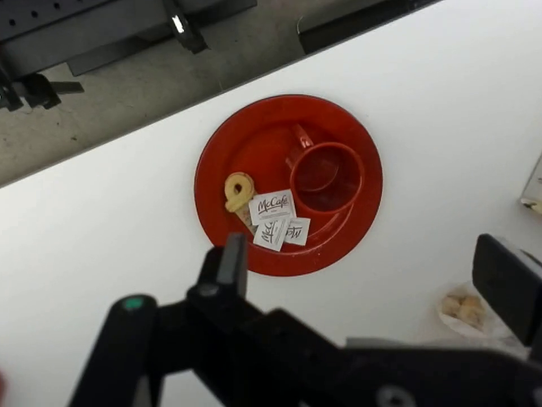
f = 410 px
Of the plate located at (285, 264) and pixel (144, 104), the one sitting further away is pixel (144, 104).
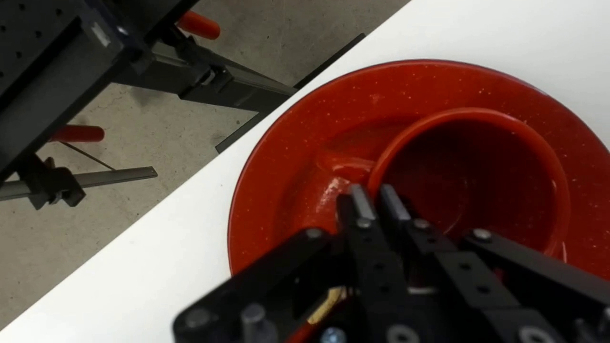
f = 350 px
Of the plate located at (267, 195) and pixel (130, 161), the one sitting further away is pixel (130, 161).
